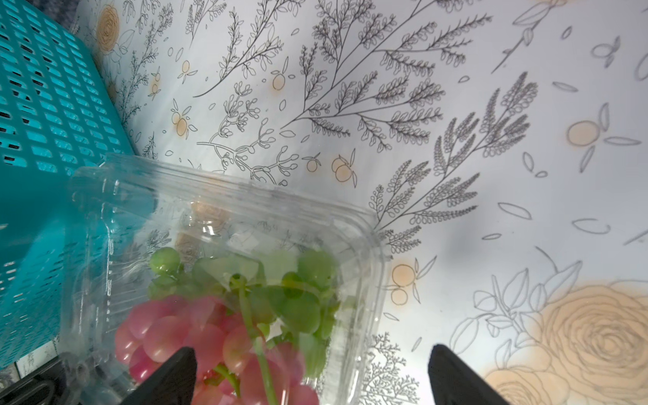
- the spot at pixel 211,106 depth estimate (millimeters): 188
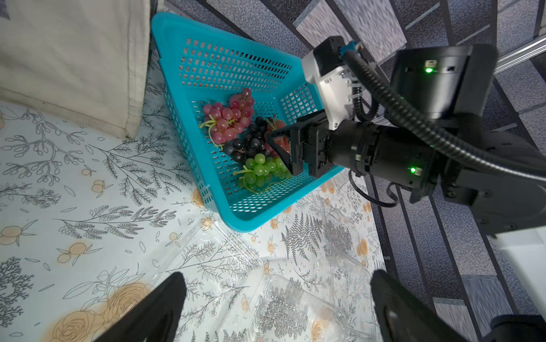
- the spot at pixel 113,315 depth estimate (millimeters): 199
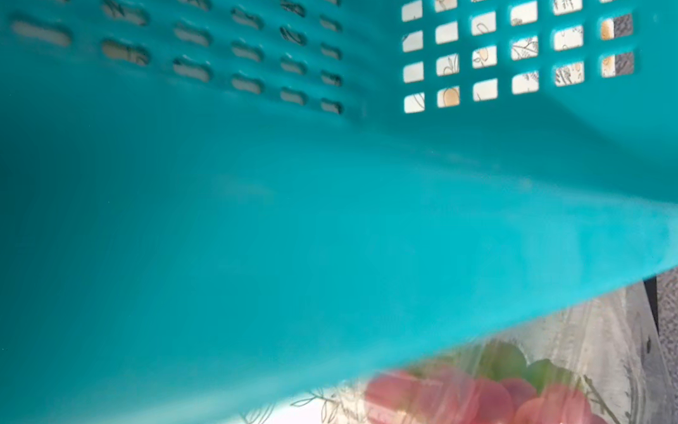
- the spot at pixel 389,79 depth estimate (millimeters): 161
